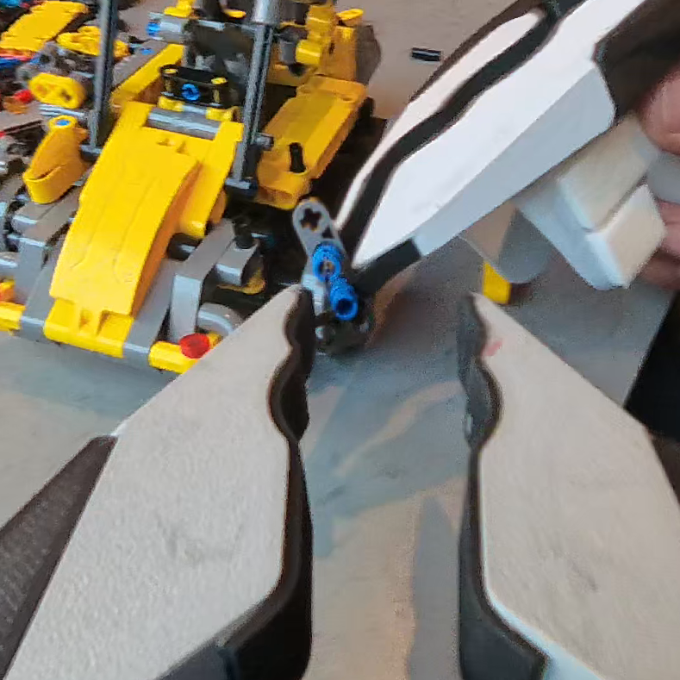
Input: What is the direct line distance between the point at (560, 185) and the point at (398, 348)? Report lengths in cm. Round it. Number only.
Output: 9
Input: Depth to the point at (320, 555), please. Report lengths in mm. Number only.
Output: 176
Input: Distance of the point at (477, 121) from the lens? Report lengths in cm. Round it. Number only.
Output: 15
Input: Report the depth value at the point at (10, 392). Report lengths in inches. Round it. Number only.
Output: 8
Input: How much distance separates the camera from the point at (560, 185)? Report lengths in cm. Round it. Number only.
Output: 15
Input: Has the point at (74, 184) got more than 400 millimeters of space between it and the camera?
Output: No.
